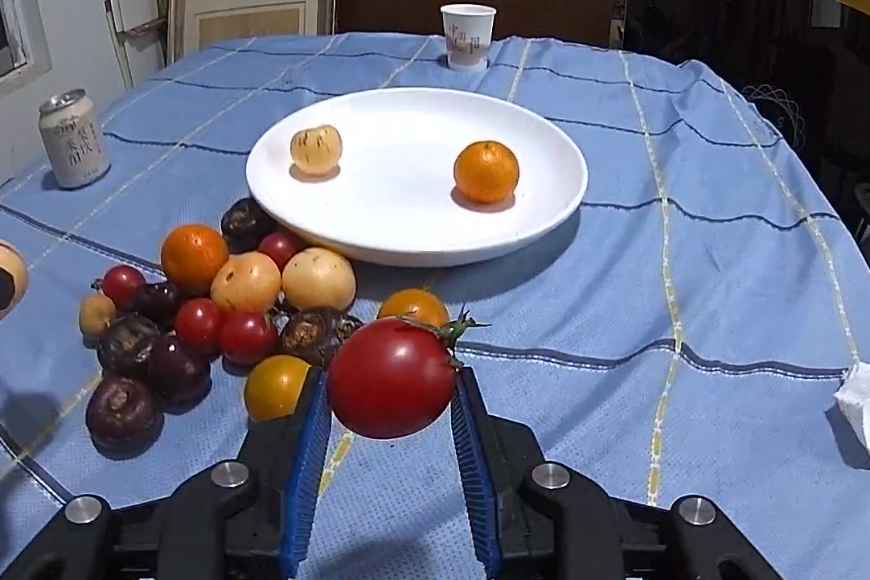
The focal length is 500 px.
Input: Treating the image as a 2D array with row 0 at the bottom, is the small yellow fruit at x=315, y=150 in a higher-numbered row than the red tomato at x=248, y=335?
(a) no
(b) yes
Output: b
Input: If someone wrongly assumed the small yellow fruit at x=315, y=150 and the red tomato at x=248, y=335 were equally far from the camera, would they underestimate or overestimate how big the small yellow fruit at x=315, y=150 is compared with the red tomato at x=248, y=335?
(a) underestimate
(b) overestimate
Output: a
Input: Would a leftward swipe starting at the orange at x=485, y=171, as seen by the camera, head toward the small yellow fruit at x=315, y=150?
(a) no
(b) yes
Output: b
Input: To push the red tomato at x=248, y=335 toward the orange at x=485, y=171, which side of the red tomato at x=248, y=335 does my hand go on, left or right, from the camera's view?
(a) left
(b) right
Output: a
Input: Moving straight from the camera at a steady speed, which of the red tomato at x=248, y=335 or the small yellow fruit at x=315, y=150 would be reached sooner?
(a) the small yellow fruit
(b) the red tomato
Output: b
